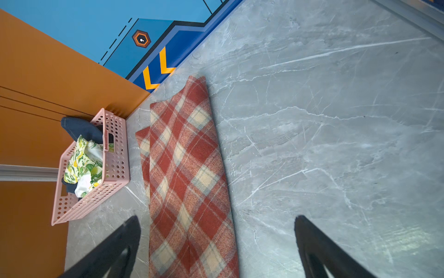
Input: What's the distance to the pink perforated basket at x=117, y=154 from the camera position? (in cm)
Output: 49.0 cm
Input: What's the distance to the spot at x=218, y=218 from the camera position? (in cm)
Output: 27.8 cm
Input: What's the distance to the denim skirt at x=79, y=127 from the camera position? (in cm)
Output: 53.4 cm
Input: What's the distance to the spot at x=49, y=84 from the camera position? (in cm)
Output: 44.4 cm
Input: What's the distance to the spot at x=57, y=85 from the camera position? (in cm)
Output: 45.3 cm
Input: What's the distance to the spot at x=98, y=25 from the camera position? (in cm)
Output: 38.0 cm
